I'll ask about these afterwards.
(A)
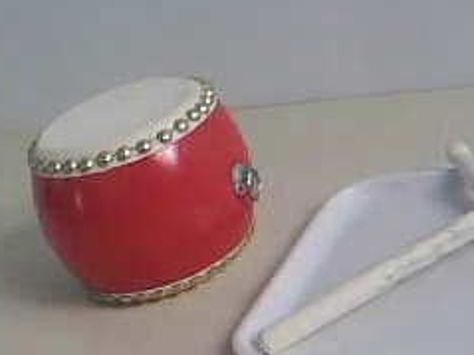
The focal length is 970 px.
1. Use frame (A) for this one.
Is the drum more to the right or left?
left
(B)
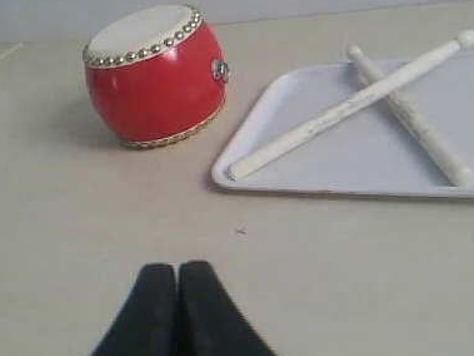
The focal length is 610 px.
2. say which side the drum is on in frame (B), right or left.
left
